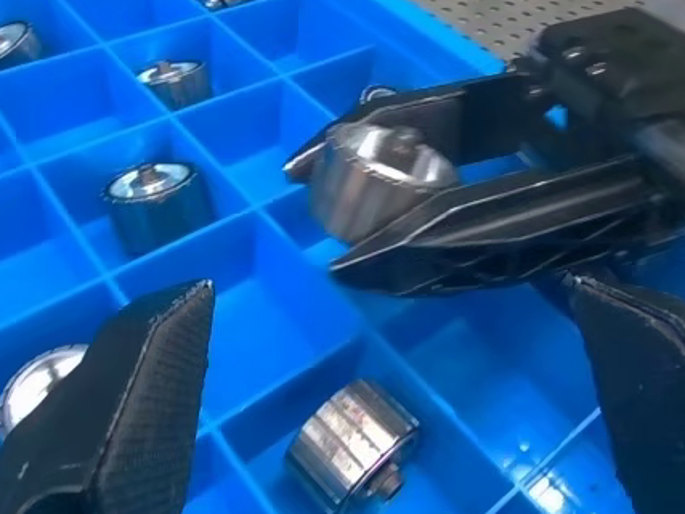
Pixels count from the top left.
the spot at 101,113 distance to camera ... 26.8 cm
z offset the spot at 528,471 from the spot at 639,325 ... 10.9 cm
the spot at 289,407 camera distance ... 17.7 cm
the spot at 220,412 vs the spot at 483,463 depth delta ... 2.9 cm
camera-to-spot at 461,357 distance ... 21.3 cm
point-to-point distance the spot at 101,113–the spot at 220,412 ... 15.0 cm
